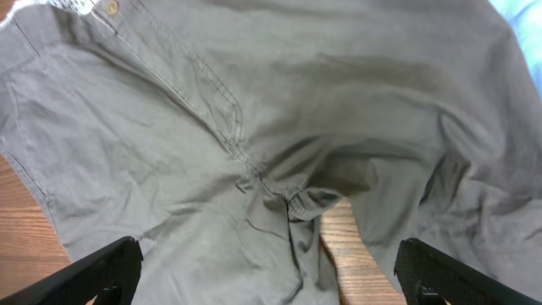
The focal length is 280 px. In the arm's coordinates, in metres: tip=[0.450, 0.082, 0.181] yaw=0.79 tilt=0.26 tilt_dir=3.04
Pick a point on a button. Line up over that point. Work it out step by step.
Button: pixel (113, 13)
Going straight down, the gripper lands at: (300, 145)
Gap right in the image ≈ -0.197 m
Gap up in the image ≈ 0.130 m
Image right, in the arm's axes = (cos(yaw), sin(yaw)) = (cos(0.79), sin(0.79)) = (0.704, 0.710)
Image up, in the arm's axes = (-sin(yaw), cos(yaw)) = (-0.710, 0.704)
Move = gap right * image right + gap up * image up = -0.197 * (0.704, 0.710) + 0.130 * (-0.710, 0.704) = (-0.231, -0.048) m
Target = tip + move = (0.450, 0.082) + (-0.231, -0.048) = (0.219, 0.034) m
Length of the move = sqrt((-0.231)^2 + (-0.048)^2) = 0.236 m
Lined up before the move (within 0.02 m)? 0.236 >= 0.02, so no
